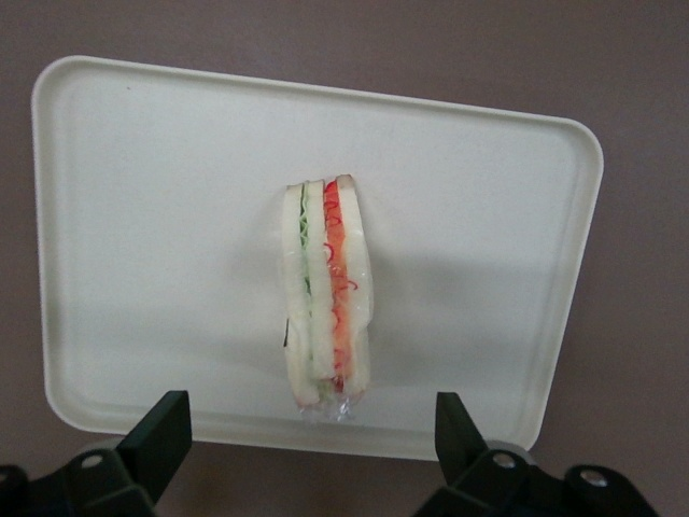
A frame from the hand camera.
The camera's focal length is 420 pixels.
From the viewpoint of this shot, is the sandwich at pixel (325, 289) under 5in away? (yes/no)
no
I wonder if point (190, 25) is further away from the camera than point (6, 352). (yes/no)
no
Depth-wise, which is further back, point (346, 368) or point (592, 111)?
point (592, 111)
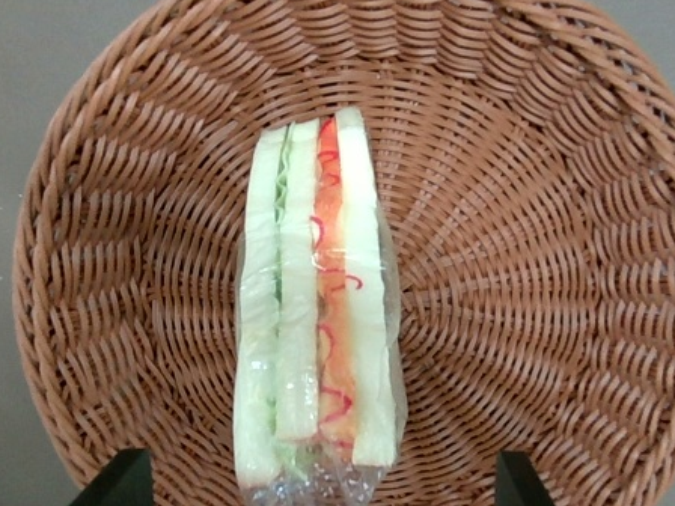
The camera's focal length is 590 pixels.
From the viewpoint of this shot, is point (160, 201) under 18in away? (yes/no)
yes
I wonder if the basket at pixel (571, 280) is further away from the camera than the sandwich at pixel (315, 288). (yes/no)
yes
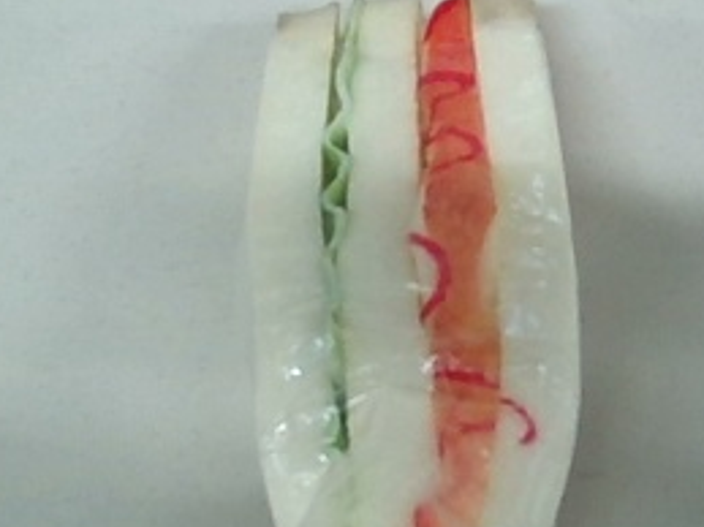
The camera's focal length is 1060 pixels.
From the viewpoint of this shot, is point (583, 142) under 16in away? (yes/no)
yes
I wonder if point (6, 425) is further away from the camera than the wedge at pixel (419, 395). (yes/no)
yes
